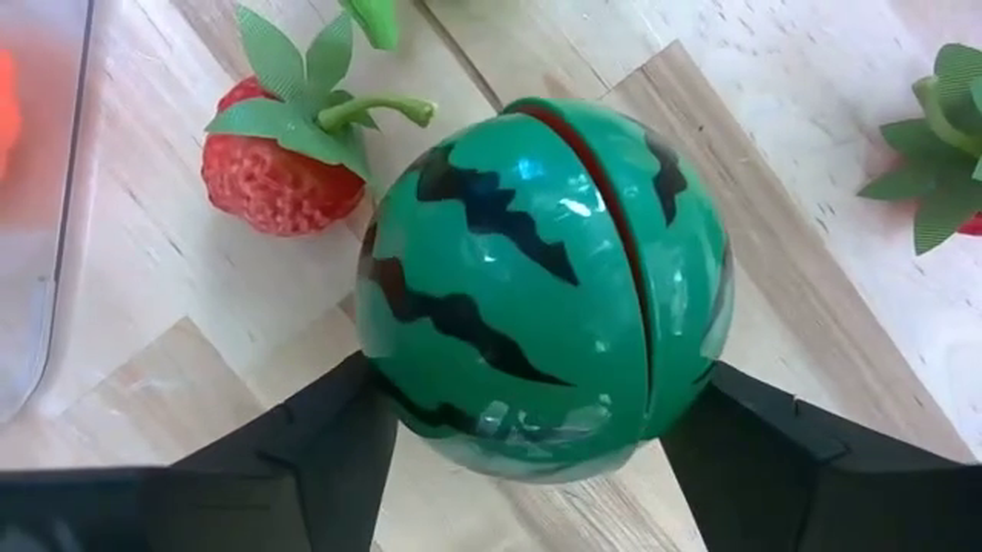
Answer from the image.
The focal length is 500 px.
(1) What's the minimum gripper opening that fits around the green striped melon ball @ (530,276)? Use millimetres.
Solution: 56 mm
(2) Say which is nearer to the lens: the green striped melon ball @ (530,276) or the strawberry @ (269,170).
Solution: the green striped melon ball
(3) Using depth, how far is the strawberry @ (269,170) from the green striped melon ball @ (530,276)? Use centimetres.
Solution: 5.5 cm
